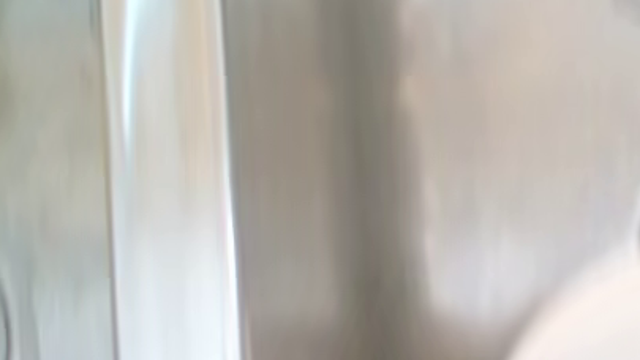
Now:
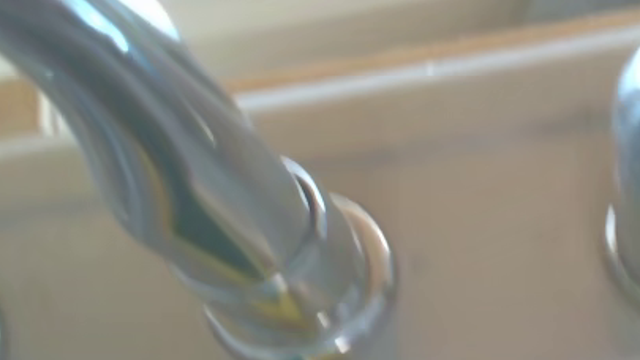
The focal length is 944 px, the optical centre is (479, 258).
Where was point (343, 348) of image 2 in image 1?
out of view
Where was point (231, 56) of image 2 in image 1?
out of view
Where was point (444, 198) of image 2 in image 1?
out of view
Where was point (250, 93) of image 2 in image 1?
out of view
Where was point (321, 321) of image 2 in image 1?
out of view
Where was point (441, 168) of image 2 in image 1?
out of view
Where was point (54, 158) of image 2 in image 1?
out of view
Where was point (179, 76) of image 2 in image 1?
out of view
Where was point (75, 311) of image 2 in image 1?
out of view
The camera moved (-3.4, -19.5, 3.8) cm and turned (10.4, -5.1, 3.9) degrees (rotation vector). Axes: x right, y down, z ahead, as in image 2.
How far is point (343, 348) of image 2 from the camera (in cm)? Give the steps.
Same point in image 1: out of view, so can't triangulate
Depth ≈ 23.1 cm
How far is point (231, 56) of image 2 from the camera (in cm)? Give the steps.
Same point in image 1: out of view, so can't triangulate
Depth ≈ 38.5 cm
